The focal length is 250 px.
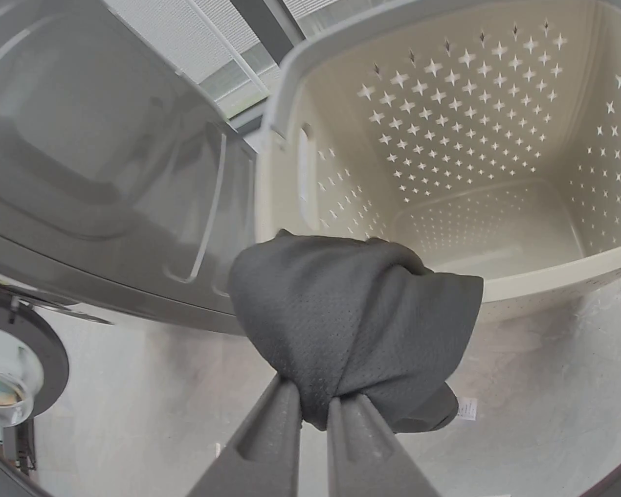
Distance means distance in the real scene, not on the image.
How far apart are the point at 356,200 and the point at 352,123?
97mm

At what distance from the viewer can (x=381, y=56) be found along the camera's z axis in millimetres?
215

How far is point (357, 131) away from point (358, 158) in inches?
1.51

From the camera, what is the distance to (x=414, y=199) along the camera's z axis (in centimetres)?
44.7

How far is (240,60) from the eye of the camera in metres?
0.662

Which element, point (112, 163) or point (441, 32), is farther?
point (112, 163)

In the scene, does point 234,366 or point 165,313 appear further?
point 234,366

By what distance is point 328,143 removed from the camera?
0.880 ft

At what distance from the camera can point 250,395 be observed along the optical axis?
1.636 ft

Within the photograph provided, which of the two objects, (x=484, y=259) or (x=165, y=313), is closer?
(x=165, y=313)

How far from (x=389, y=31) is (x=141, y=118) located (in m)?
0.323

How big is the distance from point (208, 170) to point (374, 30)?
314 millimetres

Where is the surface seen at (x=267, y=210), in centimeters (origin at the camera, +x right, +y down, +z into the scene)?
(-2.6, -2.3, 15.1)

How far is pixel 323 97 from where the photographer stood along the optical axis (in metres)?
0.244

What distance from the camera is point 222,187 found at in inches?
16.13

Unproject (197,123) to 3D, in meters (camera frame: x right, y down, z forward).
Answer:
(-0.190, -0.209, 0.374)

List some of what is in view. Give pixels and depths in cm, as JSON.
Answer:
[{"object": "dark cloth", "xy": [355, 325], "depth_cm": 8.0}]

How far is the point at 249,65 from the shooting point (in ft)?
2.238
